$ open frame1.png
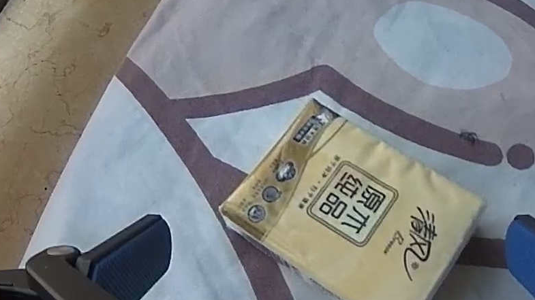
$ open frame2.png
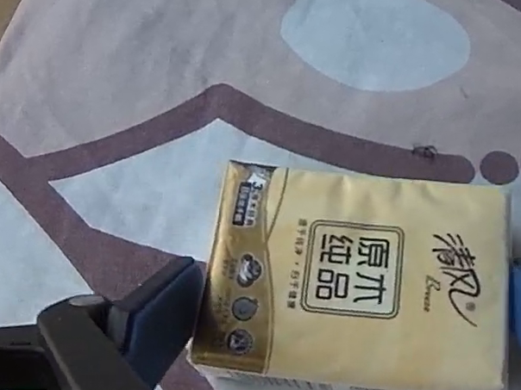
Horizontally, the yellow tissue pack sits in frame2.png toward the right.
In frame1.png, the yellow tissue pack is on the right.
